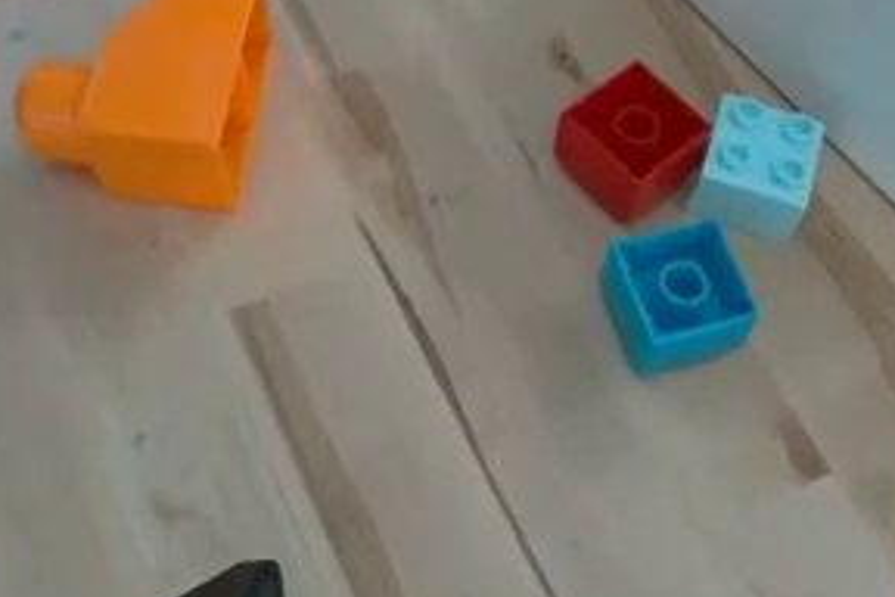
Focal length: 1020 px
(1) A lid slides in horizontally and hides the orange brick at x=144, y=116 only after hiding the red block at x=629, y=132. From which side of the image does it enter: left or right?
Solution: Right.
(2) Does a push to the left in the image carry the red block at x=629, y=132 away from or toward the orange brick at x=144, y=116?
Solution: Toward.
